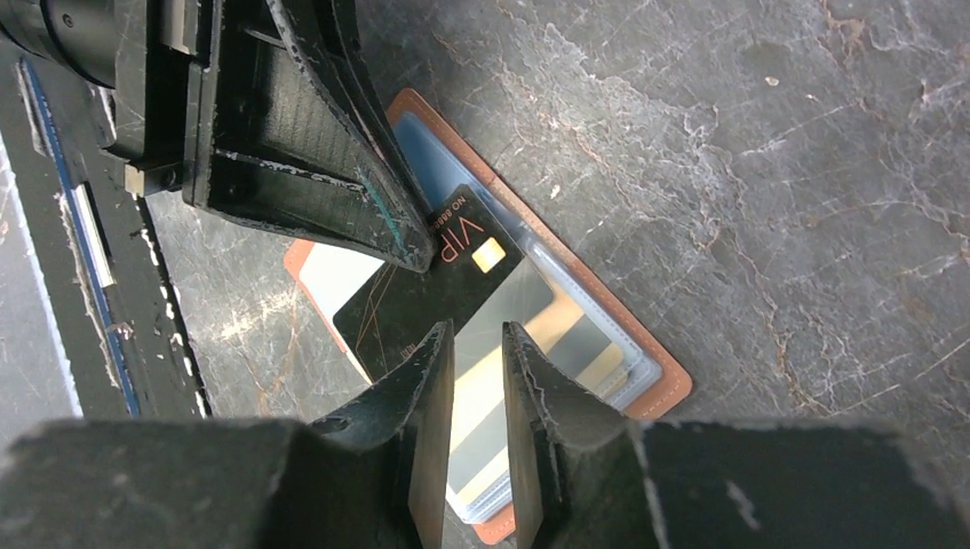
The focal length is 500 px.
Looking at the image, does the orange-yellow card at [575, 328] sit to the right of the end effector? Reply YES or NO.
YES
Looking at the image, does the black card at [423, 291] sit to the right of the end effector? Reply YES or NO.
NO
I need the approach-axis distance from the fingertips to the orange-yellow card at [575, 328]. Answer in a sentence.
I'd say 1.7 centimeters.
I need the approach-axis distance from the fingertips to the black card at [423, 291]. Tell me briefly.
3.7 centimeters or so.
